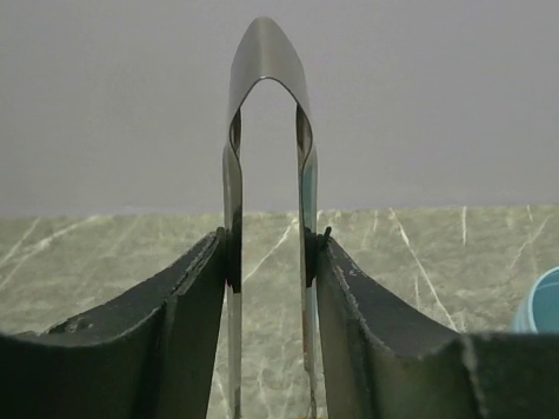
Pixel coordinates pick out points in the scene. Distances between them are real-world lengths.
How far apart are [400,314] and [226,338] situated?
370 mm

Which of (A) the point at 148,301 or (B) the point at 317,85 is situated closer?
(A) the point at 148,301

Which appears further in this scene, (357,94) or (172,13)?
(357,94)

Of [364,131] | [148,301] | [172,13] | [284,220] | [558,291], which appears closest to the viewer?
[148,301]

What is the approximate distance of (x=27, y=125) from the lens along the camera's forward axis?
47.6cm

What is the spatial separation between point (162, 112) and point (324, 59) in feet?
0.563

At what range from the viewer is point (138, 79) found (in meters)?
0.445

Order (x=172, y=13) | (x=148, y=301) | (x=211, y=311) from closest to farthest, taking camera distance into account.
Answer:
(x=148, y=301) → (x=211, y=311) → (x=172, y=13)

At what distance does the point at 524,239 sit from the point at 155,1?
1.516 feet

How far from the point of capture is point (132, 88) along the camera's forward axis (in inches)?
17.78

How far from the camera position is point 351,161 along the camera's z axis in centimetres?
51.7

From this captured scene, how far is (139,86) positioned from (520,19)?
0.366m

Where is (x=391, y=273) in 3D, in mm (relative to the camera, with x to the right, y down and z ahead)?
(118, 67, 488)

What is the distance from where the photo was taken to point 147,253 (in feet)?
1.661

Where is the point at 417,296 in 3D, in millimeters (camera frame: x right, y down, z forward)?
(139, 87, 467)

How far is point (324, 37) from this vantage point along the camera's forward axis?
41.9 centimetres

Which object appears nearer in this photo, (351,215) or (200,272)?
(200,272)

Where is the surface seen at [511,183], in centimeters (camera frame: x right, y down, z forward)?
(27.8, -3.2, 54.3)

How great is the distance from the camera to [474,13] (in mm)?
404

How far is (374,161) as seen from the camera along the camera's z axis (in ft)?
1.699

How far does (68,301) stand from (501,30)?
0.491 metres

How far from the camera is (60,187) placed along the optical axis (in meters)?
0.528

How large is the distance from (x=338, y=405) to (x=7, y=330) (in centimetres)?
44.8
